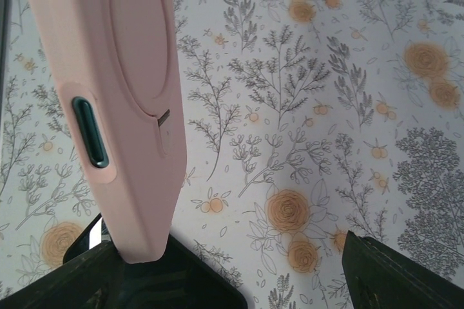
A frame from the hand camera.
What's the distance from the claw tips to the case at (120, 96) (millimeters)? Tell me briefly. The gap is 63 mm.
